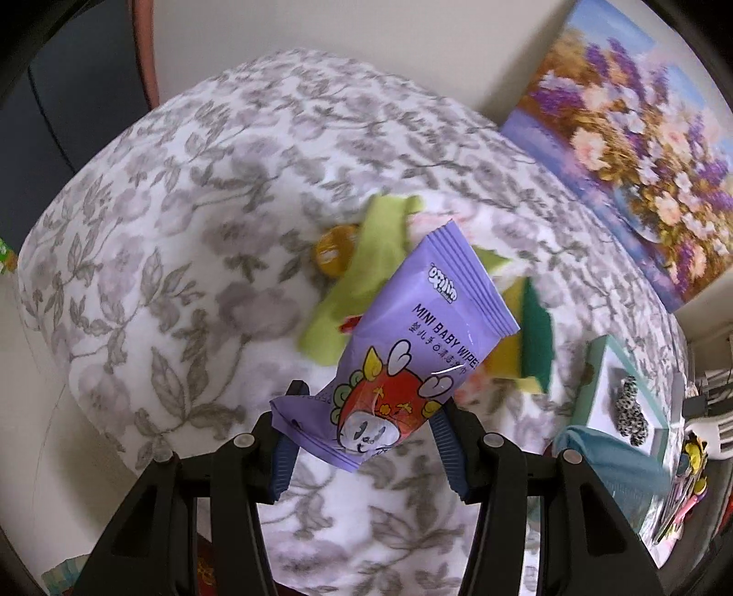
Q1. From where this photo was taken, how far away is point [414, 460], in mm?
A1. 192

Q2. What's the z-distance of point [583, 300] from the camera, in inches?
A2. 11.3

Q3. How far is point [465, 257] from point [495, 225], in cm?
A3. 25.1

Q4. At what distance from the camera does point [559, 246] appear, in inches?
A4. 12.1

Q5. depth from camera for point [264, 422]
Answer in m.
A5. 0.088

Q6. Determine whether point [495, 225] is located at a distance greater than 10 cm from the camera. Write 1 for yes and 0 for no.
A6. 1

